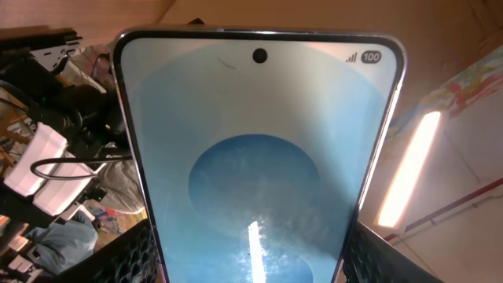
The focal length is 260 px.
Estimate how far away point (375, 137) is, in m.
0.07
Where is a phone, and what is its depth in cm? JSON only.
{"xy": [257, 106], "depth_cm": 6.5}
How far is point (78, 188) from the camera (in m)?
0.45
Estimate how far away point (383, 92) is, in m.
0.06
